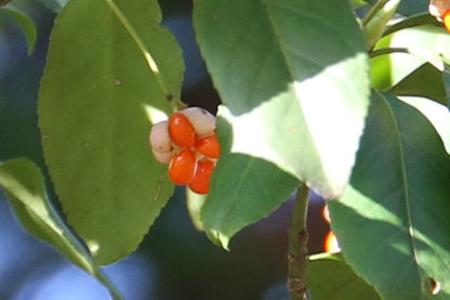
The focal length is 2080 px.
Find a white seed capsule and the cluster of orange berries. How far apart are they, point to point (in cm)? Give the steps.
White seed capsule: at (200, 120), depth ~ 37.0 cm
Cluster of orange berries: at (187, 147), depth ~ 37.2 cm
Gap across the image ~ 0.5 cm
Depth gap = 37.2 - 37.0 = 0.2 cm
Distance = sqrt(gap across the image**2 + depth gap**2) = sqrt(0.5**2 + 0.2**2) = 0.5 cm
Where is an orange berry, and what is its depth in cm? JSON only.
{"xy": [183, 167], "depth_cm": 37.0}
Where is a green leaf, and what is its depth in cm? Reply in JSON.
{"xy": [108, 108], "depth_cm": 40.5}
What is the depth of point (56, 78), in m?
0.399
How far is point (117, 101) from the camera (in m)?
0.405
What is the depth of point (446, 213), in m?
0.356
